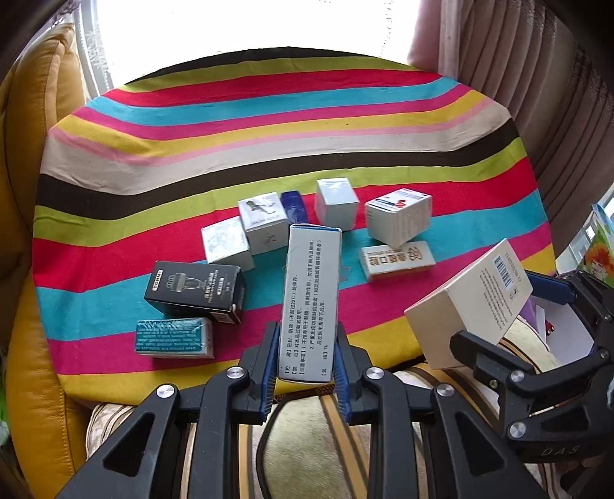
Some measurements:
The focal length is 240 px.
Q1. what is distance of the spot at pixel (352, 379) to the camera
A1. Roughly 77 millimeters.

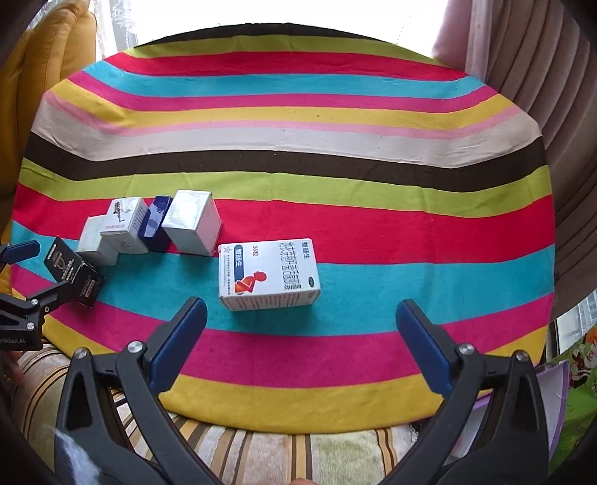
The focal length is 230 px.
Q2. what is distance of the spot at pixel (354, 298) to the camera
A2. Roughly 184 millimeters.

